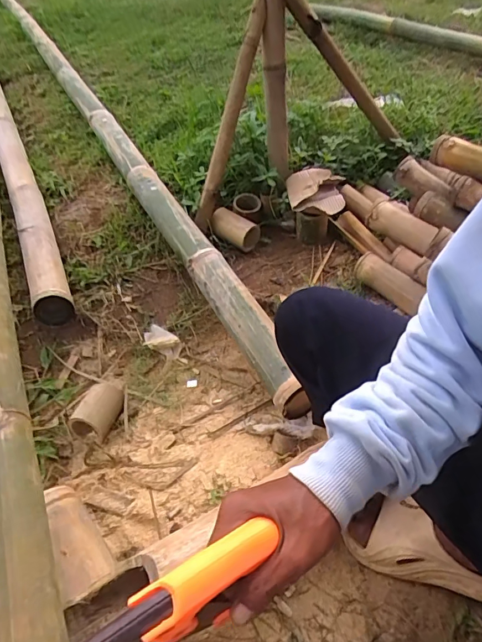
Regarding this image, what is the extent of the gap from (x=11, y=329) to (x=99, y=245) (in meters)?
0.462

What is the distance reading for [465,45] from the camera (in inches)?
64.97

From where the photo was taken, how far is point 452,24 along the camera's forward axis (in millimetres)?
1815

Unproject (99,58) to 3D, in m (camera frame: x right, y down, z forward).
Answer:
(-0.574, -1.071, 1.775)

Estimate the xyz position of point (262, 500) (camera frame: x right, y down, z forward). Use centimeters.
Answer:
(1.6, 13.3, 30.6)

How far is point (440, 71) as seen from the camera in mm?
1548

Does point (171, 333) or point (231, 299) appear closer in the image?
point (231, 299)

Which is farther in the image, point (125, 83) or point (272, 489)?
point (125, 83)

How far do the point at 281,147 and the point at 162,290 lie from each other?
48.8 cm

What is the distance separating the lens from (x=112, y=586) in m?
0.493

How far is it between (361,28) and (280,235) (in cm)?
122.0

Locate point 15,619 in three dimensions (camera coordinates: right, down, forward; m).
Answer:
(-0.195, 0.260, 0.375)

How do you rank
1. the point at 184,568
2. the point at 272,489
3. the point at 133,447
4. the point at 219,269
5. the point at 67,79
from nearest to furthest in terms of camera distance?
the point at 184,568 < the point at 272,489 < the point at 133,447 < the point at 219,269 < the point at 67,79

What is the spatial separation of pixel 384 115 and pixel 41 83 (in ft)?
4.482

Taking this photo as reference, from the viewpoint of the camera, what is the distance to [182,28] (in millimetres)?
1846

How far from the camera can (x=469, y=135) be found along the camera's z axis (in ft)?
4.155

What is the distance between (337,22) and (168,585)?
6.973 feet

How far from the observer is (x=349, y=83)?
106.5cm

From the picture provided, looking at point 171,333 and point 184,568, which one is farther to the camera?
point 171,333

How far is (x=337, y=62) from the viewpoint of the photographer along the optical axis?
1.001 meters

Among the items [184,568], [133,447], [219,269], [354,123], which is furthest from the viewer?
[354,123]

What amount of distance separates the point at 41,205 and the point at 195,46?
100.5cm

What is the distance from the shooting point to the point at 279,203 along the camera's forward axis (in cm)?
110.7
